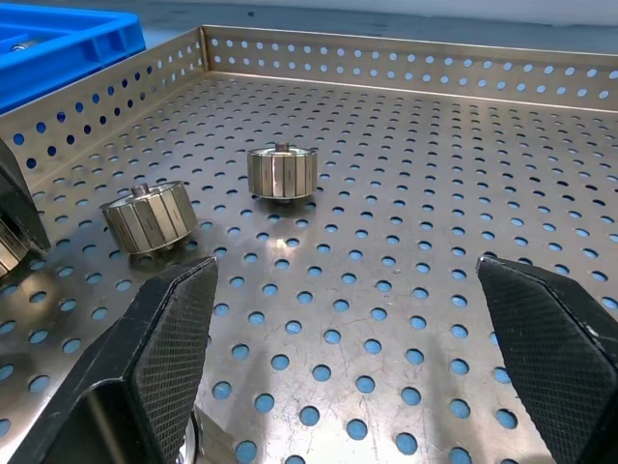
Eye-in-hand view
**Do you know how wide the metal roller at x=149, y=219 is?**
Roughly 0.036 meters.

